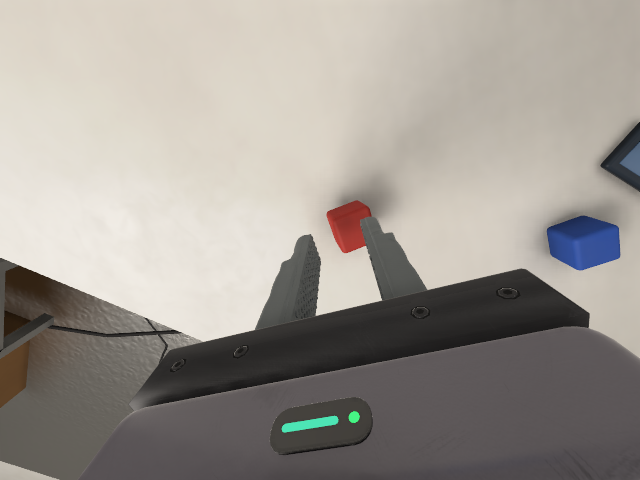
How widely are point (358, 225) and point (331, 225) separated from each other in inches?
0.94

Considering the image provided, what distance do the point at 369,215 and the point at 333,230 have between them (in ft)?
0.11

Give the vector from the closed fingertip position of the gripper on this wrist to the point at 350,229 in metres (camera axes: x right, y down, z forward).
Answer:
(0.011, -0.010, 0.026)

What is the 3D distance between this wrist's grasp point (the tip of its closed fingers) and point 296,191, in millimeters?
89

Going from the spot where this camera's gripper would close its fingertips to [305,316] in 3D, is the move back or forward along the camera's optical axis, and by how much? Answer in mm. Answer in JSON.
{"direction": "back", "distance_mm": 71}

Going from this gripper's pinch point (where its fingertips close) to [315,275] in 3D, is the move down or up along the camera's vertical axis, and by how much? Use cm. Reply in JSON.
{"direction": "down", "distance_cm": 2.1}

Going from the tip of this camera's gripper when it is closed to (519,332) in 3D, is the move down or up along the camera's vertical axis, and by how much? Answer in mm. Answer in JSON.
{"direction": "down", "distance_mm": 18}

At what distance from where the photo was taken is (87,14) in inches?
8.10

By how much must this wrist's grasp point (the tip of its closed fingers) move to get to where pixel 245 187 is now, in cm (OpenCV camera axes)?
(-8.8, -5.3, 6.6)

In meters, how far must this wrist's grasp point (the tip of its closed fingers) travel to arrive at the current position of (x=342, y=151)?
0.10

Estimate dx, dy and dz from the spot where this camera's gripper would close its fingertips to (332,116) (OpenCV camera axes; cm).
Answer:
(-0.3, -11.0, 3.9)

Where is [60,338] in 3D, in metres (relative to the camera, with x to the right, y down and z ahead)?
(-1.413, 0.536, 1.388)

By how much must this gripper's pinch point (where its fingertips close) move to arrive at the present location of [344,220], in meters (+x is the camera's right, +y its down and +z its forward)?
(0.006, -0.017, 0.023)

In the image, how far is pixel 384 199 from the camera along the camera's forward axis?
9.79 inches

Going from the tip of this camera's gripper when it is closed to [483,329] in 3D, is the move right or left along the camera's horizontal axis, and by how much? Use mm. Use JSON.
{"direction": "right", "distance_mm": 21}

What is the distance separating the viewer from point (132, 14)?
0.20 m

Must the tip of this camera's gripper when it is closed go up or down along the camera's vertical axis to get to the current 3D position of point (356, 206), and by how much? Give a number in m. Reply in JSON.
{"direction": "up", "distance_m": 0.029}

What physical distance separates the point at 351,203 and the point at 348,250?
0.144 ft

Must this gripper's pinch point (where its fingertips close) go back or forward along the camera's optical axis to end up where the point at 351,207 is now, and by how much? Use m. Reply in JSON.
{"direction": "forward", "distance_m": 0.034}

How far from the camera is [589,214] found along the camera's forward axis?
0.799 feet
